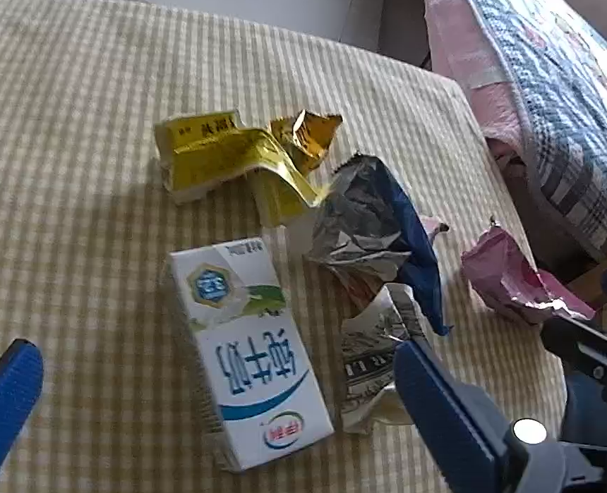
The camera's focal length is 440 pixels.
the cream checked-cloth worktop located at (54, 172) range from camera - 0.232 meters
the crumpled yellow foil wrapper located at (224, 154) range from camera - 0.247 meters
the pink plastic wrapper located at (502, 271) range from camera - 0.312 meters
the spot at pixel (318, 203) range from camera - 0.246 meters
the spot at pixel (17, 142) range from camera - 0.229 meters
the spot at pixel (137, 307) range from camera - 0.220 meters
